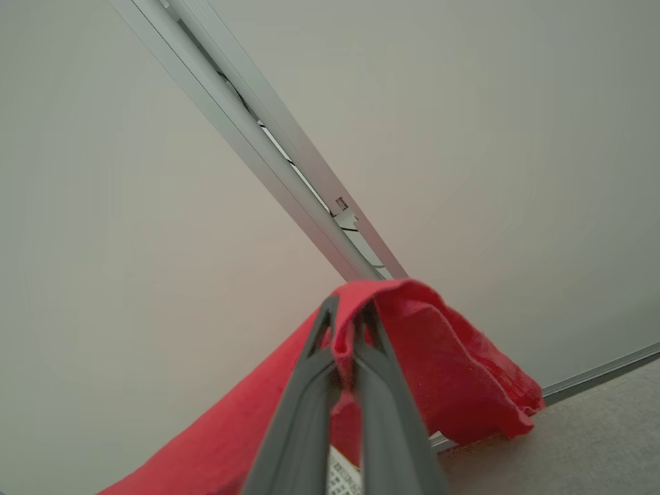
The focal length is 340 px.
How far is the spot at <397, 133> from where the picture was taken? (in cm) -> 36.8 cm
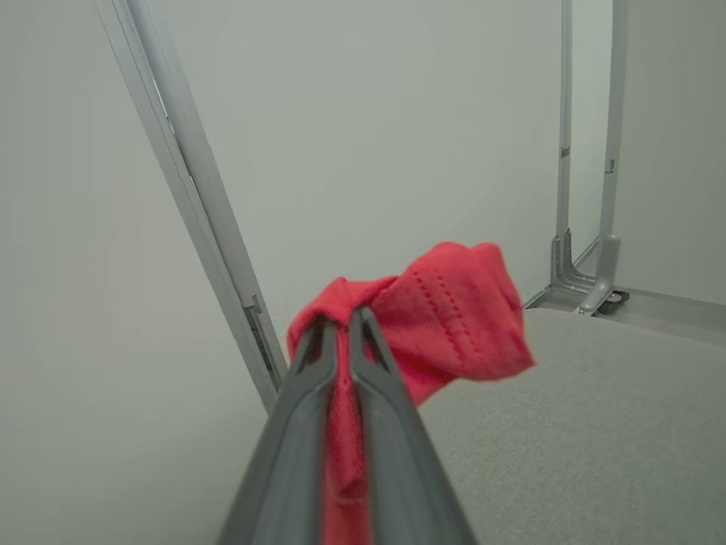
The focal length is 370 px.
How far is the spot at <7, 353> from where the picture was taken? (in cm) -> 34.3 cm
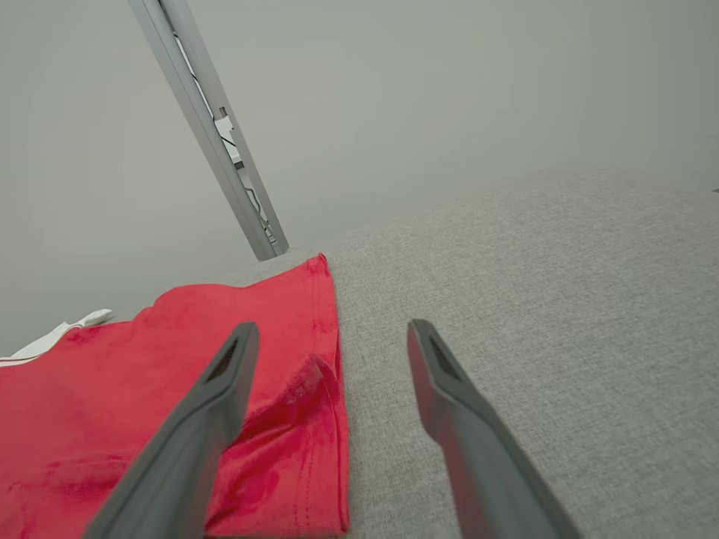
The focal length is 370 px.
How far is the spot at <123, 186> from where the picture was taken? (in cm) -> 59.2 cm
